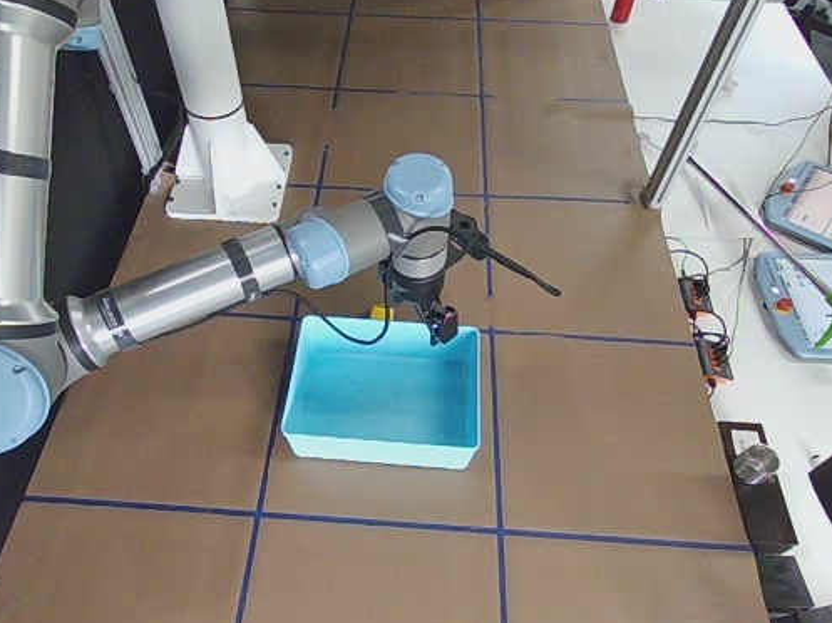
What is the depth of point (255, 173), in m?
1.44
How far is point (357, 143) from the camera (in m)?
1.58
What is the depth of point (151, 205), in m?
1.44
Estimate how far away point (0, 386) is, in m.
0.56
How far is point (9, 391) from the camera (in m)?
0.57
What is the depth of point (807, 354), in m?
1.31
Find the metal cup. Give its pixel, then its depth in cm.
(755, 464), 108.3 cm
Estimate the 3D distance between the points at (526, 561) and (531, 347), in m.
0.42
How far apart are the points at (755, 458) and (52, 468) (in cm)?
123.1
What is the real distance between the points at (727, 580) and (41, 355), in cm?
101.1
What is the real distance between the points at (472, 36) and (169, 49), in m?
1.04
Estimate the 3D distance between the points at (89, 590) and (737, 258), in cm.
153.2
